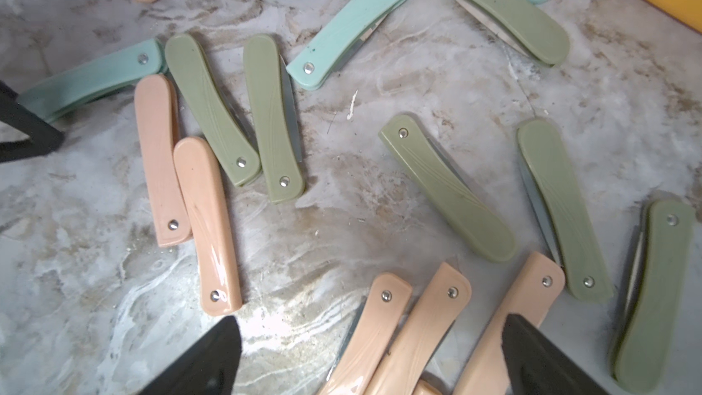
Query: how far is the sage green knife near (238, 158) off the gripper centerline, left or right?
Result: The TCP must translate sideways to align with the sage green knife near (238, 158), by 0.082 meters left.
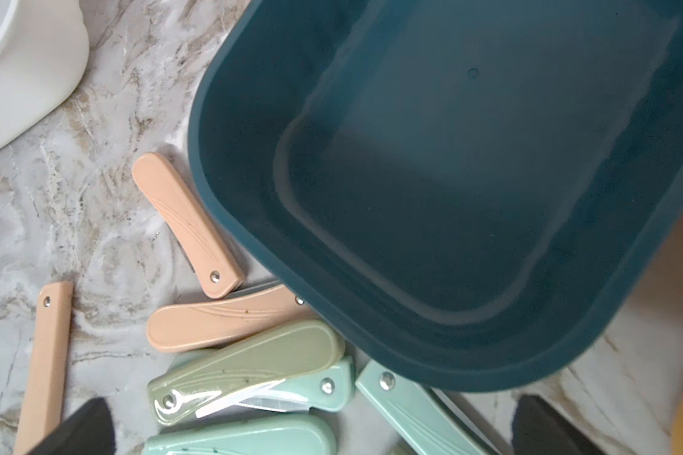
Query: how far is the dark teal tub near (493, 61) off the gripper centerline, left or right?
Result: The TCP must translate sideways to align with the dark teal tub near (493, 61), by 0.085 meters right.
